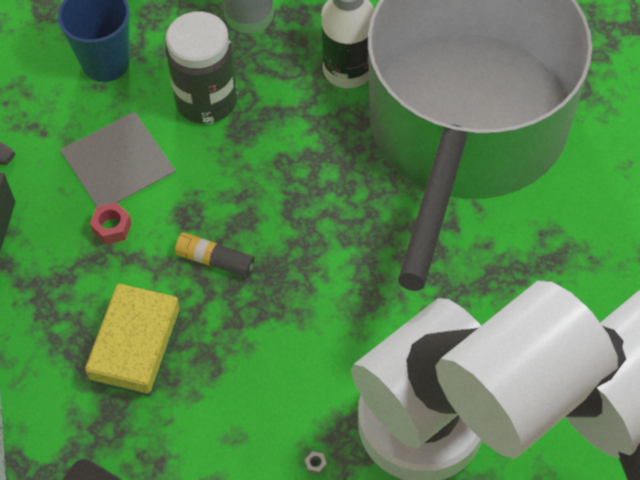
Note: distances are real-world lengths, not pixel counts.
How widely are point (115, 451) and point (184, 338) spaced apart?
0.12m

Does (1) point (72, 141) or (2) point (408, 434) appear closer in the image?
(2) point (408, 434)

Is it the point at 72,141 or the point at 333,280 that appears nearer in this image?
the point at 333,280

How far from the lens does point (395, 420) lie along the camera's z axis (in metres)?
1.07

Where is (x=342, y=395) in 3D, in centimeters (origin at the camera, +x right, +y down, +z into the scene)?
(1.9, 13.4, 118.9)

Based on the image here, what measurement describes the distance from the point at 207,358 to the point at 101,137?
0.26 m

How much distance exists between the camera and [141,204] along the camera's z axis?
4.228 ft

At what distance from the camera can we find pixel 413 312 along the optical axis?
122.8 cm

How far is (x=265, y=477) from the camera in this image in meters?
1.15

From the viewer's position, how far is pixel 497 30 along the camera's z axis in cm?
136.3

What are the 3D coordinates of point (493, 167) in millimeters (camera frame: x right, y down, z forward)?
(156, -65, 1237)

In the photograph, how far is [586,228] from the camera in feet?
4.16

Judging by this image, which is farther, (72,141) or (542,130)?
(72,141)

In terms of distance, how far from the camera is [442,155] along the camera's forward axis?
116.7cm

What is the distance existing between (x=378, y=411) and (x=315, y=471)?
0.311 feet

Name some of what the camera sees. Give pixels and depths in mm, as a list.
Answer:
- sponge [133, 340]: 1188 mm
- nut [109, 214]: 1274 mm

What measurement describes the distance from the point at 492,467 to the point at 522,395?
0.982 feet

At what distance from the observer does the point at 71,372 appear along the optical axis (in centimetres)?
120.5
